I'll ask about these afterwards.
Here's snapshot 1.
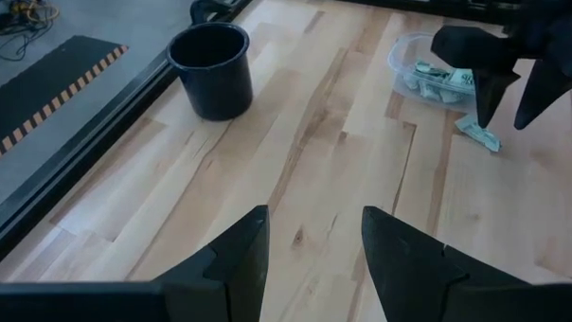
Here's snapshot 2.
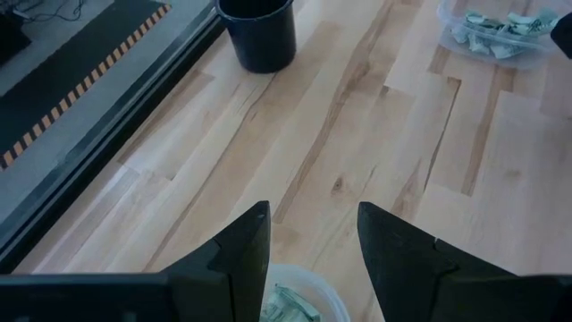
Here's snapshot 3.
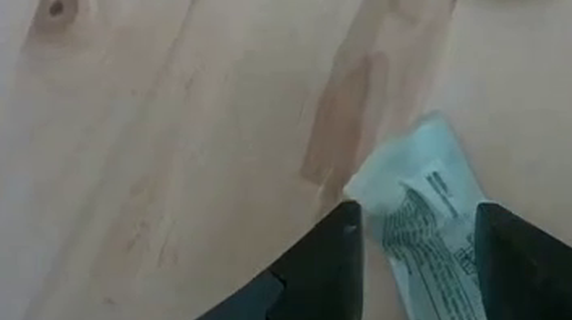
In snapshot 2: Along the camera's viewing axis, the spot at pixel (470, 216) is 283 millimeters out.
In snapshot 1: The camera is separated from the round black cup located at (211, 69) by 352 millimeters.
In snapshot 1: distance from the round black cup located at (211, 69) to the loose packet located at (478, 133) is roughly 330 millimeters
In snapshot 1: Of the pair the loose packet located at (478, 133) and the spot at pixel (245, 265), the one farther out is the loose packet located at (478, 133).
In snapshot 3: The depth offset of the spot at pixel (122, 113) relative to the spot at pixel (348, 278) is 40 millimeters.
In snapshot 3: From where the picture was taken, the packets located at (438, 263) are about 113 millimeters away.
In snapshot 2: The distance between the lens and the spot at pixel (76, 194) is 346 millimeters.
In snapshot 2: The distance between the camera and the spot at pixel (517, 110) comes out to 332 millimeters.
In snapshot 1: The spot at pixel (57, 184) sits 352 millimeters from the camera.
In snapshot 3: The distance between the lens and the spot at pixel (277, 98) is 119 millimeters.
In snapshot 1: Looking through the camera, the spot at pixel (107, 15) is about 2392 millimeters away.
